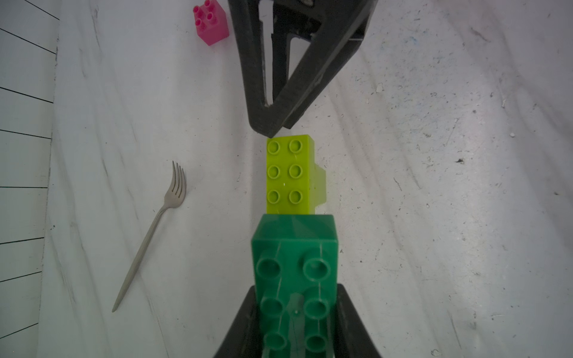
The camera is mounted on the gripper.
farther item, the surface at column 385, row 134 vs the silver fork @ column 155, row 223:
the silver fork @ column 155, row 223
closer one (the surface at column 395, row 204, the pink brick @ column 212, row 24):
the surface at column 395, row 204
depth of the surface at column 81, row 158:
0.29 metres
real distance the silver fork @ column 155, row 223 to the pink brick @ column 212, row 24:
0.23 metres
